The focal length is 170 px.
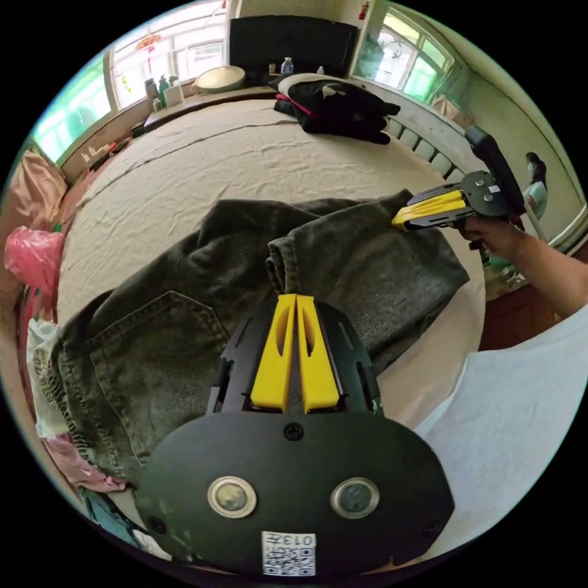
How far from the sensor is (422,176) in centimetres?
52.9

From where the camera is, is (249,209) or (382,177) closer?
(249,209)

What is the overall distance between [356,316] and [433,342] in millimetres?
212

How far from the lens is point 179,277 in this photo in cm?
21.1

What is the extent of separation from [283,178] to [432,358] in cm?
54.1

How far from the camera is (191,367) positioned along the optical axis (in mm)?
203

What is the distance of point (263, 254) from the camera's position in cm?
24.8

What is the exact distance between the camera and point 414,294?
280 mm

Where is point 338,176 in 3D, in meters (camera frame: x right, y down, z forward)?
(0.115, -0.346, 0.411)

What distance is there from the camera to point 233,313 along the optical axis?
0.23 metres

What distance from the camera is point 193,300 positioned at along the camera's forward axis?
0.22 metres

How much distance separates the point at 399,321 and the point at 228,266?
28.3 centimetres

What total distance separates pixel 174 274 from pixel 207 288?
2.13 inches

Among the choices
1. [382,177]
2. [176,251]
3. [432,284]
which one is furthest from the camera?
[382,177]

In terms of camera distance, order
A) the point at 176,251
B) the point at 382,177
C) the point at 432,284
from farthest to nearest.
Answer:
the point at 382,177 → the point at 432,284 → the point at 176,251

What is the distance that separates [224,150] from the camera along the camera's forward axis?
399mm

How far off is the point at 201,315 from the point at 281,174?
39.1 centimetres

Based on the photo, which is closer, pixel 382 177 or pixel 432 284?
pixel 432 284

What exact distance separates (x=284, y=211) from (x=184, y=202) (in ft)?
0.89

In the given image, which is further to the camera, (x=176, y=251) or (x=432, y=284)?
(x=432, y=284)

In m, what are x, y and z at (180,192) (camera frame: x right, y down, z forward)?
(-0.296, -0.269, 0.329)

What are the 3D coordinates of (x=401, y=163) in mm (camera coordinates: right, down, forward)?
(447, -579, 527)

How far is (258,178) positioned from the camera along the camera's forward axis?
1.202 ft
